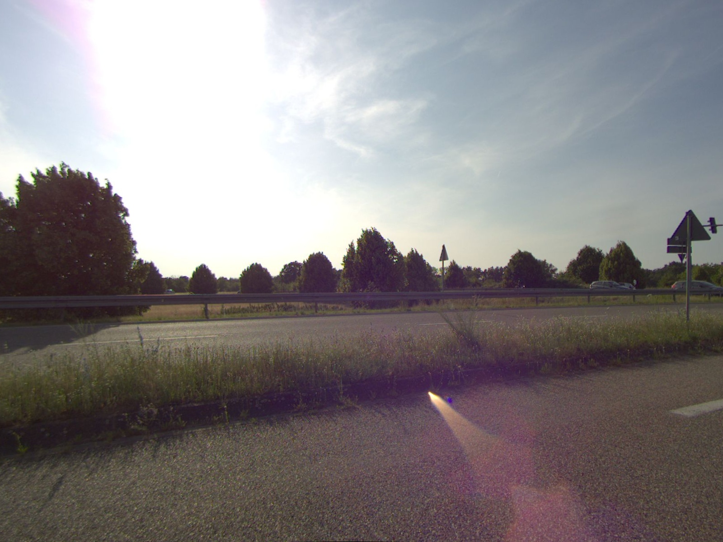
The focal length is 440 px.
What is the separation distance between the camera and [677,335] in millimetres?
9444

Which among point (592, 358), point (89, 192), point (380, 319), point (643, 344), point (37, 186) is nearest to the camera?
point (592, 358)

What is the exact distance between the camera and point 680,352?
28.2 ft

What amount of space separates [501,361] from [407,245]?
34658mm

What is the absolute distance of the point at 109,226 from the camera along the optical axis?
1590 centimetres

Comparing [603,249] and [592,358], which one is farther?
[603,249]

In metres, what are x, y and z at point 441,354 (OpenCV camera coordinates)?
(1.20, 1.20, 6.63)

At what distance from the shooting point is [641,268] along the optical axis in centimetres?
6923

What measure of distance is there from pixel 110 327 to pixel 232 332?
3142 millimetres

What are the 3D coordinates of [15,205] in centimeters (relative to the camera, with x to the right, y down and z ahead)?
(-1190, -215, 1512)

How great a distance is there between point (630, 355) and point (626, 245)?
7262cm

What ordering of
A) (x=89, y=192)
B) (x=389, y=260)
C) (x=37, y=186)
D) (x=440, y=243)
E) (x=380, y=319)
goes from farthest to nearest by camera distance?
1. (x=389, y=260)
2. (x=440, y=243)
3. (x=89, y=192)
4. (x=37, y=186)
5. (x=380, y=319)

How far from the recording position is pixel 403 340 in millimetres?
6962

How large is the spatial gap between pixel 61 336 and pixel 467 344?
8.30 m

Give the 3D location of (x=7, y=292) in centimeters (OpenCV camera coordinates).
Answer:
(-1154, 69, 1432)

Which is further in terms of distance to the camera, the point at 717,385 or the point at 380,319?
the point at 380,319

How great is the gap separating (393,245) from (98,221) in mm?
18313

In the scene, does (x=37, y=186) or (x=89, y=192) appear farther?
(x=89, y=192)

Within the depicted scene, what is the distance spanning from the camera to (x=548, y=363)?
278 inches

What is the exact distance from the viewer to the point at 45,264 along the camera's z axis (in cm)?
1423

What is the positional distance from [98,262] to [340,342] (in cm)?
1348

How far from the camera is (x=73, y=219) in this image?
16429 mm

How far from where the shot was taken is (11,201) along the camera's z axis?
15.3 meters
